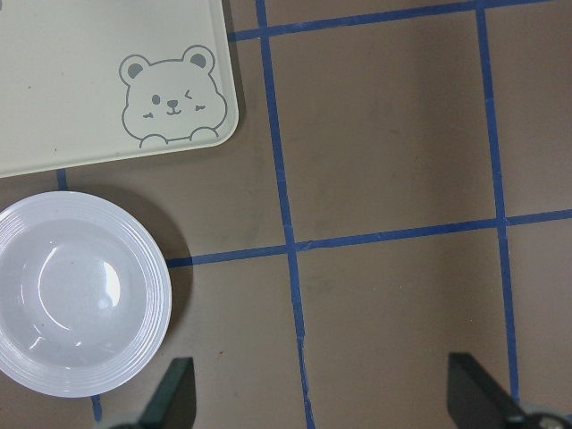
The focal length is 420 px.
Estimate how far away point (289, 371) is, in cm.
48.3
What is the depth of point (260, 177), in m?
0.465
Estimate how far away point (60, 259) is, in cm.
46.6
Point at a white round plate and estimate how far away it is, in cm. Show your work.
Location: (86, 283)
Endpoints: (85, 194), (85, 396)
Apparent span = 396 - 194 = 202 px
Actual span ~ 22.3 cm
Depth = focal length * actual span / apparent span = 420 * 22.3 / 202 = 46.4 cm
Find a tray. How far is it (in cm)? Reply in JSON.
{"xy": [108, 79], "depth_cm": 45.5}
